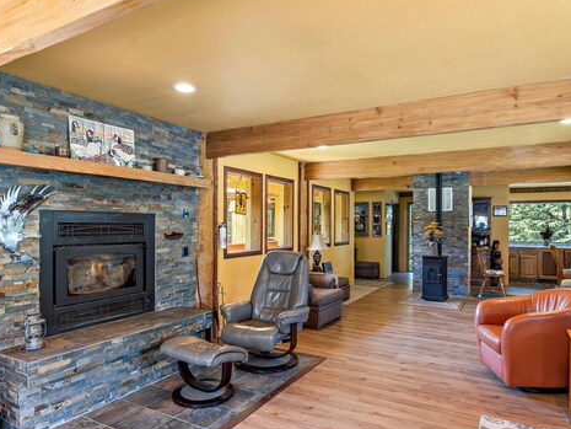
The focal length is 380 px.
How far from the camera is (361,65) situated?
2.68 m

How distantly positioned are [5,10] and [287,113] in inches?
95.2

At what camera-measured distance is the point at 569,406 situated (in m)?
2.83

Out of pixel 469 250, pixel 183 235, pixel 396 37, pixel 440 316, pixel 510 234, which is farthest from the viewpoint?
pixel 510 234

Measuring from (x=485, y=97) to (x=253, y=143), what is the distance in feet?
7.77

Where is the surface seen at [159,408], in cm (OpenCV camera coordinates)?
(-99, 153, 297)

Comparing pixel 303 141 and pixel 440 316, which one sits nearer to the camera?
pixel 303 141

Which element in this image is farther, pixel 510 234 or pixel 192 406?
pixel 510 234

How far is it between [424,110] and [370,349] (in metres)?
2.68

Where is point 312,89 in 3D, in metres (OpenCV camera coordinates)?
(0.22, -1.02, 3.17)

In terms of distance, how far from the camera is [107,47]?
2.48m

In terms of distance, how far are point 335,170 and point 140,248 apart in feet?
13.2

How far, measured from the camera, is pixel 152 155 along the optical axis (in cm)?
417

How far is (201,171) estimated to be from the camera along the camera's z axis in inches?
186

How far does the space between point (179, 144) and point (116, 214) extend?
117cm

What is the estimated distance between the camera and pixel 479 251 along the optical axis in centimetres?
773

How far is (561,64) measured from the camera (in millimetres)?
2595

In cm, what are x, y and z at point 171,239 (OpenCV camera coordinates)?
(-128, 28, 434)

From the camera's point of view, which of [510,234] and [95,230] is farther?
[510,234]

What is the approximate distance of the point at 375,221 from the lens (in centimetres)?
1023

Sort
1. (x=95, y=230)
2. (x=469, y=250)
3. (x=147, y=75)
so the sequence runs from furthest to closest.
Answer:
(x=469, y=250)
(x=95, y=230)
(x=147, y=75)

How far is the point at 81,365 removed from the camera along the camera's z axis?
9.49 feet

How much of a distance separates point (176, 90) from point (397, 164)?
433 cm
